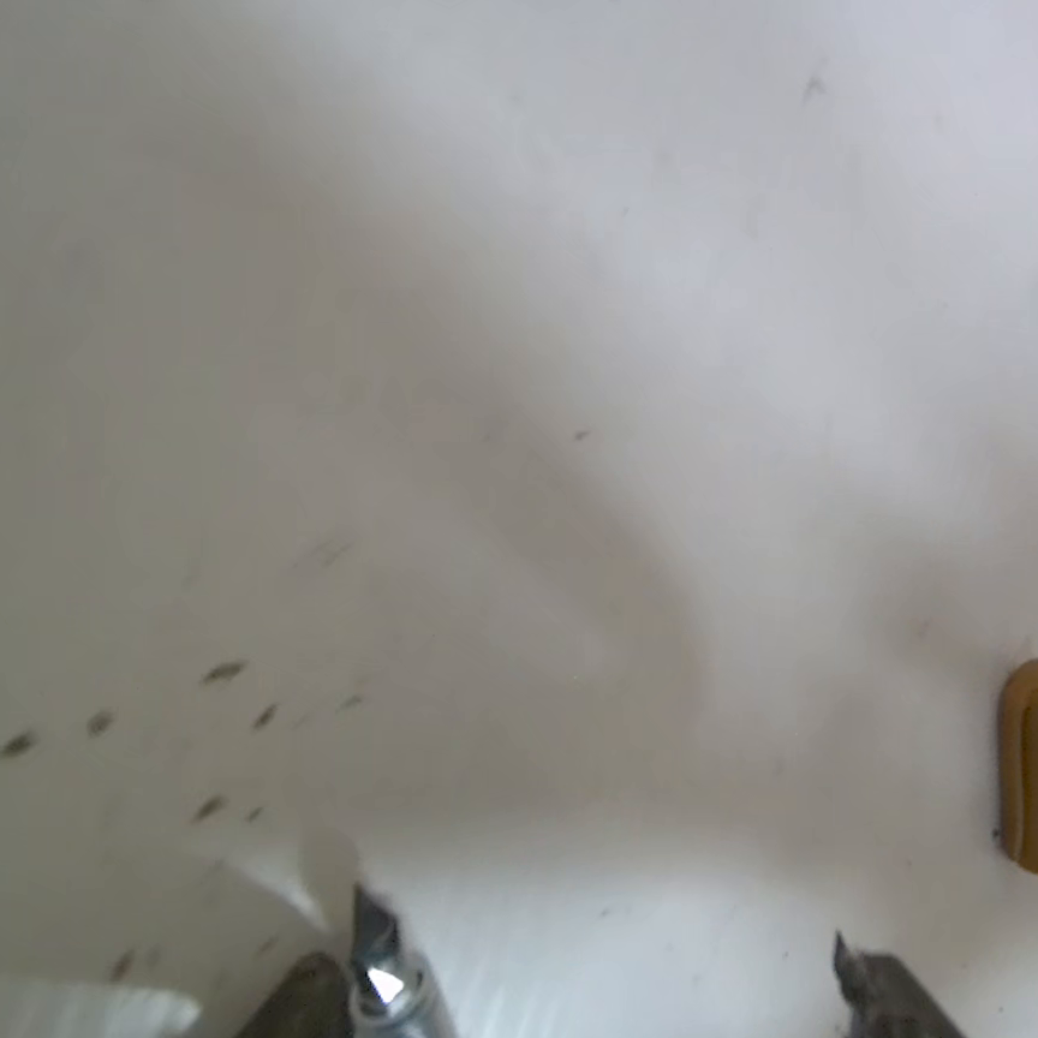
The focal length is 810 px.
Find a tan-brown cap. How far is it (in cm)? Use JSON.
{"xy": [1032, 764], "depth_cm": 21.5}
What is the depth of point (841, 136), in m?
0.140
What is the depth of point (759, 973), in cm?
15.6
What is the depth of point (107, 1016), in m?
0.082
